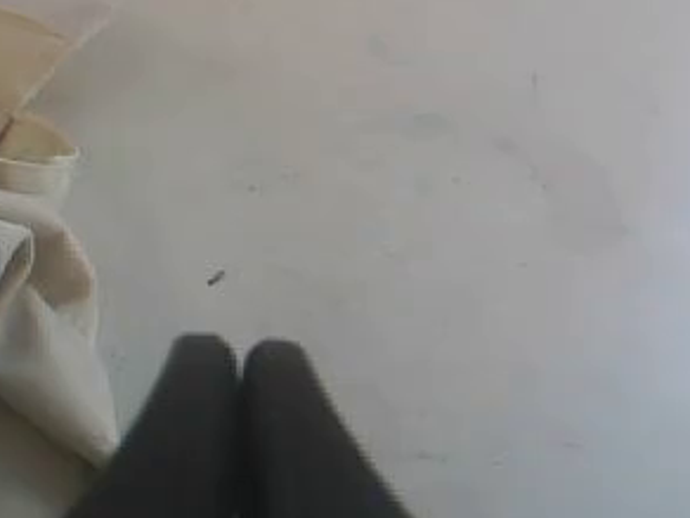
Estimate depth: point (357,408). Somewhere near 32.2cm.
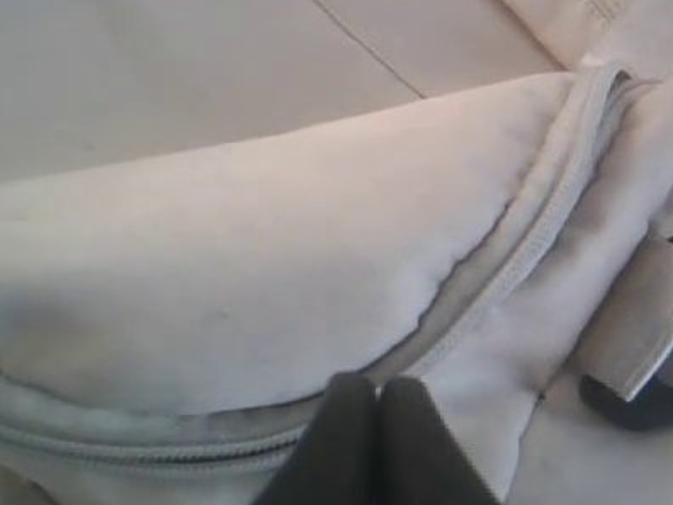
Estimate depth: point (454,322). Somewhere near 18.6cm.
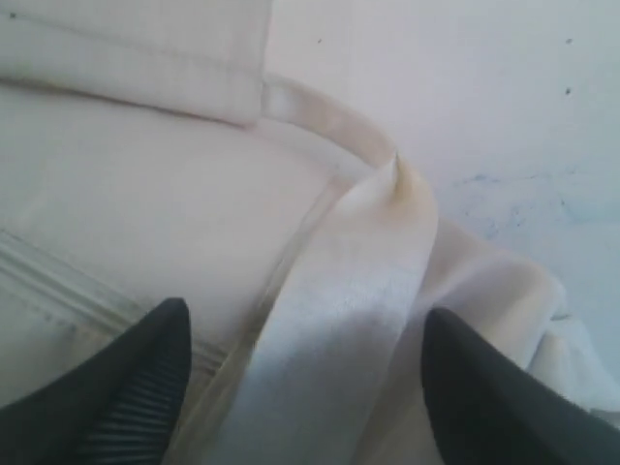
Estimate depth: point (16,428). Somewhere near 6.3cm.
